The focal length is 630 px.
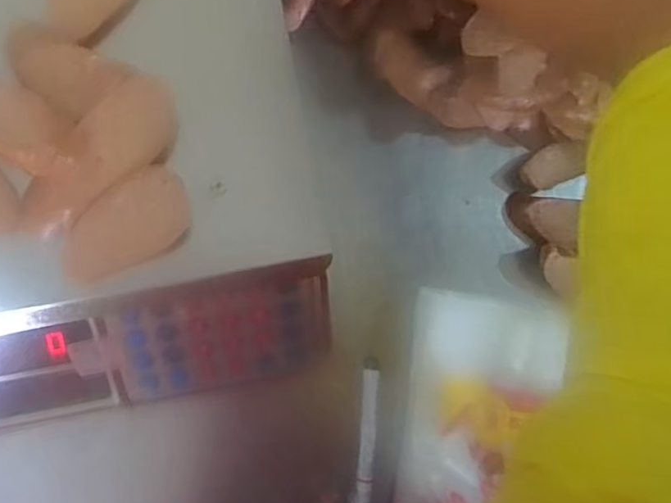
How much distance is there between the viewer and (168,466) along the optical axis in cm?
45.6

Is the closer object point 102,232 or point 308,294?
point 102,232

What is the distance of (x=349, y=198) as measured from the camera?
1.590 ft

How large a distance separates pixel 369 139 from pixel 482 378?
0.191m

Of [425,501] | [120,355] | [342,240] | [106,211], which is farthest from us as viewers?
[342,240]

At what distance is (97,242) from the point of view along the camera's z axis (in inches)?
12.93

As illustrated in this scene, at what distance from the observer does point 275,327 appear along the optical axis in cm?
39.6

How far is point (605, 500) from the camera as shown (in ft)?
0.645

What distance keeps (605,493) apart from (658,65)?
16.5 centimetres

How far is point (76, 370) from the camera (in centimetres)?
37.0

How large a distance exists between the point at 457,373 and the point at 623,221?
8.68 inches

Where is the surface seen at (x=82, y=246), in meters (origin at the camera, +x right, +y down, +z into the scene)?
(-0.137, -0.003, 0.328)

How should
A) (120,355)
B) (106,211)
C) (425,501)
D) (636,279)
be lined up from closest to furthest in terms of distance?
(636,279) < (106,211) < (120,355) < (425,501)

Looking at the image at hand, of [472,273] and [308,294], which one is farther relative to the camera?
[472,273]

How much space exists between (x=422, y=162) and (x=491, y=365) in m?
0.158

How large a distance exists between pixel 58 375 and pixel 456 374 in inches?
10.35

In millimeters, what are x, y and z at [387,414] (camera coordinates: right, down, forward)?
(35, 116, 461)

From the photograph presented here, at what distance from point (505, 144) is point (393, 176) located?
88 millimetres

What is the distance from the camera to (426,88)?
0.477 meters

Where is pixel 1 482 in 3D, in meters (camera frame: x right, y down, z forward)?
(-0.238, 0.165, 0.425)

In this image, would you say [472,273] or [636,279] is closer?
[636,279]

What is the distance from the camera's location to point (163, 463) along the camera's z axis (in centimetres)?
45.6

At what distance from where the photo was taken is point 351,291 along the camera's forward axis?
1.585ft
